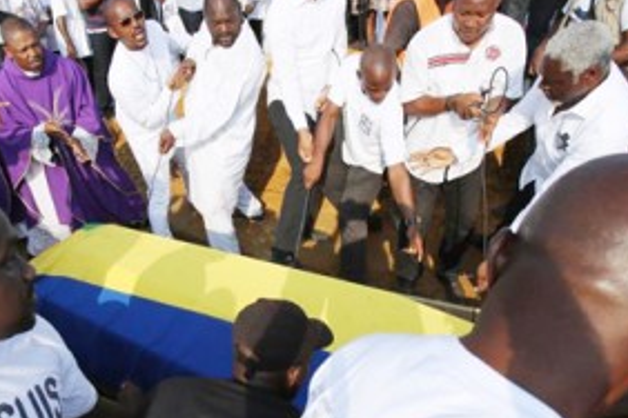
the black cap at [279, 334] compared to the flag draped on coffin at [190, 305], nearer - the black cap
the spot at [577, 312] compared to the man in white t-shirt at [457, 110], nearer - the spot at [577, 312]
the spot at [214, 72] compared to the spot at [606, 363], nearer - the spot at [606, 363]
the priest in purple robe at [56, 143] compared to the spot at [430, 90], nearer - the spot at [430, 90]
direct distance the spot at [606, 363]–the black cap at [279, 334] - 85 cm
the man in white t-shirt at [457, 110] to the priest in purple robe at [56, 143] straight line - 210 cm
